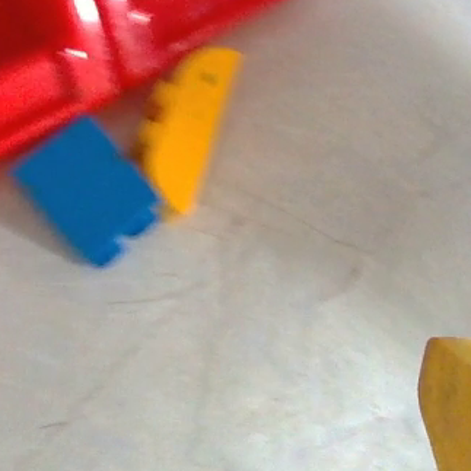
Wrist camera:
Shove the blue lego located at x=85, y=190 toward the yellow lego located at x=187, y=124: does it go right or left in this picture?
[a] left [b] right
[b]

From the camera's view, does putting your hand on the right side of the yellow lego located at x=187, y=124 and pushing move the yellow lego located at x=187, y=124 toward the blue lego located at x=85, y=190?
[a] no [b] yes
[b]

